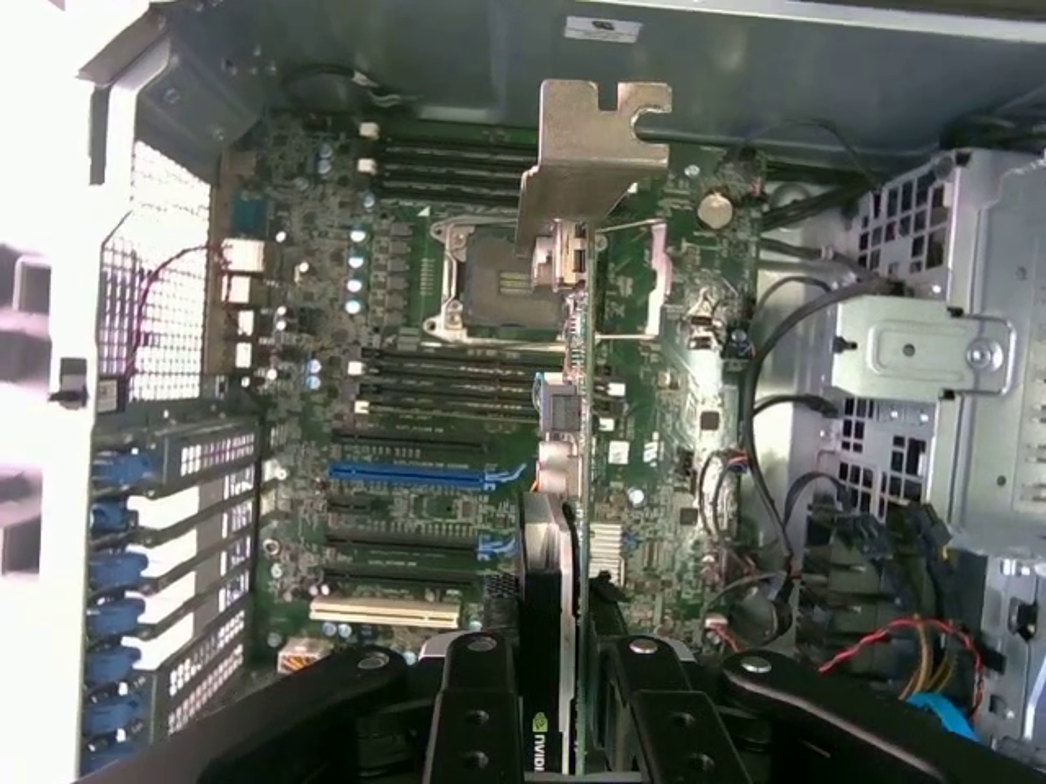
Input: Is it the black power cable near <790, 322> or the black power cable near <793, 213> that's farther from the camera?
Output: black power cable near <793, 213>
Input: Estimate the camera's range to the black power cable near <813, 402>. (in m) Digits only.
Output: 0.393
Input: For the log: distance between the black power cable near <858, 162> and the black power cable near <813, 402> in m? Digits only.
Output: 0.141
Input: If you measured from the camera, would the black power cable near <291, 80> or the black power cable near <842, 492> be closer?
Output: black power cable near <291, 80>
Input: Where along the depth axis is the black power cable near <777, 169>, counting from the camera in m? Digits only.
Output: 0.386
